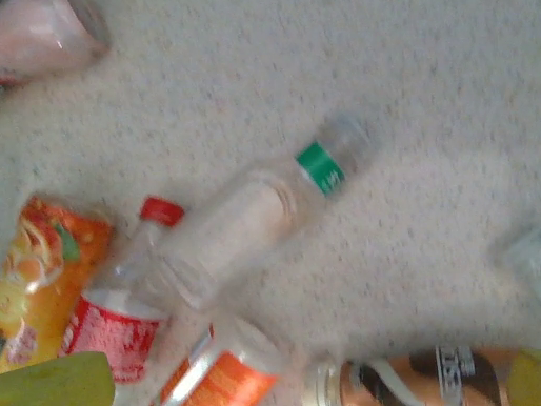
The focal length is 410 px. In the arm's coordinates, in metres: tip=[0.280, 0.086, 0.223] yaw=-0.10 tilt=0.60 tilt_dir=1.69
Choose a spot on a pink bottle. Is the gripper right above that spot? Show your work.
Pink bottle: pixel (46, 29)
Where the gripper would land: (350, 301)
Error right in the picture ≈ -0.219 m
Error up in the picture ≈ 0.204 m
Picture right, in the arm's axes = (cos(yaw), sin(yaw)) = (cos(-0.10), sin(-0.10)) = (0.995, -0.100)
Picture up, in the arm's axes = (-sin(yaw), cos(yaw)) = (0.100, 0.995)
Move = error right × picture right + error up × picture up = -0.219 × (0.995, -0.100) + 0.204 × (0.100, 0.995) = (-0.198, 0.225) m
Goal = tip + move = (0.280, 0.086) + (-0.198, 0.225) = (0.082, 0.311) m
Distance to move = √((-0.198)² + 0.225²) = 0.300 m
Lined up (within 0.02 m)? 0.300 ≥ 0.02, so no
